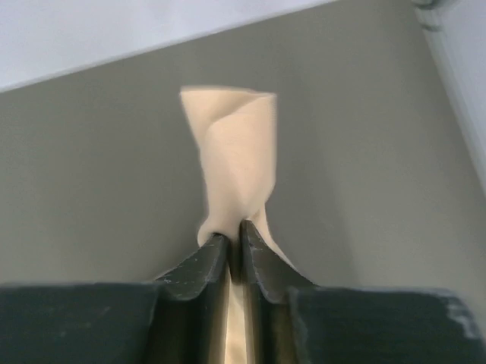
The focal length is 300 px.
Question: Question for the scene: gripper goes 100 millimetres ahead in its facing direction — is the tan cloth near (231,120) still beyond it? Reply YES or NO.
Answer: NO

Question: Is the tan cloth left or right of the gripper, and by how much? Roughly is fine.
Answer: left 2 millimetres

